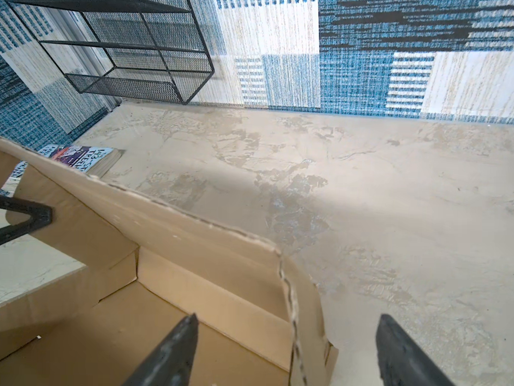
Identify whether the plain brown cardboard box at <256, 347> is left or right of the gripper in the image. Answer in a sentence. The side of the gripper that the plain brown cardboard box at <256, 347> is on is the left.
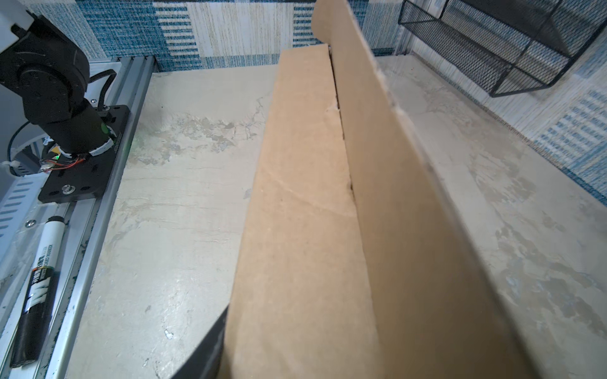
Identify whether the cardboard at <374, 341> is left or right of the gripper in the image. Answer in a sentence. The side of the gripper that the cardboard at <374, 341> is on is the right.
